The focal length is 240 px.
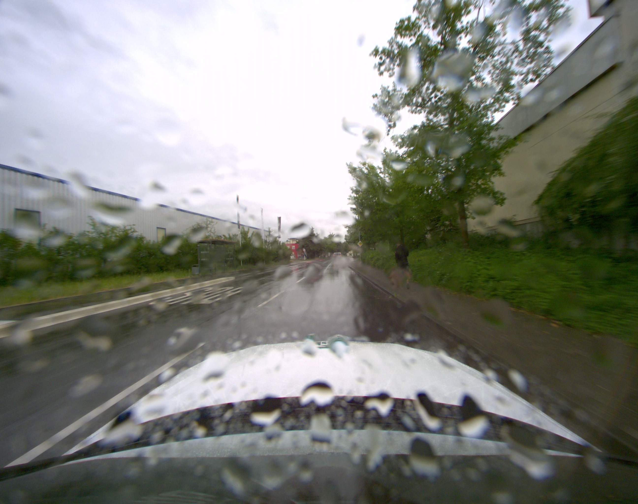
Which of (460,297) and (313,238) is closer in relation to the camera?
(460,297)

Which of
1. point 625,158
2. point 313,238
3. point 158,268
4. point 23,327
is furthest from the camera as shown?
point 313,238

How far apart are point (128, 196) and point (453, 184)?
21.0 meters

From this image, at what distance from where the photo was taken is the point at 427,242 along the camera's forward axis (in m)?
20.9

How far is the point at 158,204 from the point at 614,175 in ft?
81.4

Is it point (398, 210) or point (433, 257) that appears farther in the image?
point (398, 210)

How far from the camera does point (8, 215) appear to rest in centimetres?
1154

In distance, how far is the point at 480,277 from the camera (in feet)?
21.9

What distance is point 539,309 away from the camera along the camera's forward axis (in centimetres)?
475

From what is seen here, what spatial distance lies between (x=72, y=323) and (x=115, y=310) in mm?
1072

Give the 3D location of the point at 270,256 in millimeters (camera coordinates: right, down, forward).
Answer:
(-7505, 787, 33794)

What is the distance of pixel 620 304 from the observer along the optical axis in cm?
362

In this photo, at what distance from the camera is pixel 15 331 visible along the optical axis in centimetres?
515

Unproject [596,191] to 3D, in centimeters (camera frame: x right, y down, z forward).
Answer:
(450, -97, 394)

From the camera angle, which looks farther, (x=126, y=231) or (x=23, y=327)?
(x=126, y=231)

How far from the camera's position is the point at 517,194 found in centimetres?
1132

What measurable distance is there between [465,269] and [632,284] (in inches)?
132

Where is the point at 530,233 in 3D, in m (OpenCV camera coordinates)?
(9.00, -0.72, 10.37)

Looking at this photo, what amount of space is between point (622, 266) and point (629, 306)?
1.81 m

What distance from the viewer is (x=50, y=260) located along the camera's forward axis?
10828mm

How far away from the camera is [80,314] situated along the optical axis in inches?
254

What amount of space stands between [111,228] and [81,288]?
206 inches

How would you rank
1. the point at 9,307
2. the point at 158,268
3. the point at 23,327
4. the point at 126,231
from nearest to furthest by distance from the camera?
1. the point at 23,327
2. the point at 9,307
3. the point at 126,231
4. the point at 158,268
